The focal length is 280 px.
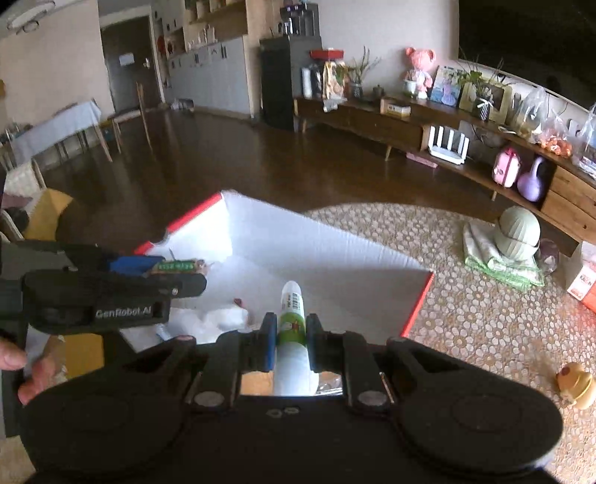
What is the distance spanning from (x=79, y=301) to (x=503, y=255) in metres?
0.522

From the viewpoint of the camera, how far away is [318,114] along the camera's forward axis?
1961 millimetres

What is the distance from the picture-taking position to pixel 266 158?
1913 millimetres

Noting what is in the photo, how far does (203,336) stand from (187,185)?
172.1 cm

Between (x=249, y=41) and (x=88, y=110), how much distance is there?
65.70 inches

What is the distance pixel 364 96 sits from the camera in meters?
1.835

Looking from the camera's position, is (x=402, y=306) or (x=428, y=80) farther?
(x=428, y=80)

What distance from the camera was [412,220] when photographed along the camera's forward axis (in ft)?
1.500

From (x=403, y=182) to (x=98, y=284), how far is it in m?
1.701

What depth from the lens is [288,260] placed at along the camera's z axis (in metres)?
0.343

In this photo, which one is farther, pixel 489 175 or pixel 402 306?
pixel 489 175

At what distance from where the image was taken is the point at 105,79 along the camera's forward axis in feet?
8.405

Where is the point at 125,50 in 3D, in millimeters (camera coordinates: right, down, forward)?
(-2983, -3644, 3243)

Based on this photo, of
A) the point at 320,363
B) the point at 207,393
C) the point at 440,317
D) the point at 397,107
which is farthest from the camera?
the point at 397,107

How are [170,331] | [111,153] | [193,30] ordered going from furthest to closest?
1. [193,30]
2. [111,153]
3. [170,331]

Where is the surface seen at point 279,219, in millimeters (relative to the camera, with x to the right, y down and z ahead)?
(-15, -39, 313)

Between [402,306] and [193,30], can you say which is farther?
[193,30]

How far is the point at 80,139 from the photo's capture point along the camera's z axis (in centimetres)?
268.1

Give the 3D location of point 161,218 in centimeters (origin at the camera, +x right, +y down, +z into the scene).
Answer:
(-74.7, -20.5, 145.2)

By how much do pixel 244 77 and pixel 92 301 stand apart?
290.3cm

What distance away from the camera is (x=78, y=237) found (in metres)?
1.377

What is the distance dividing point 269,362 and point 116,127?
3255mm

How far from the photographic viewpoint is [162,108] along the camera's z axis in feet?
13.484
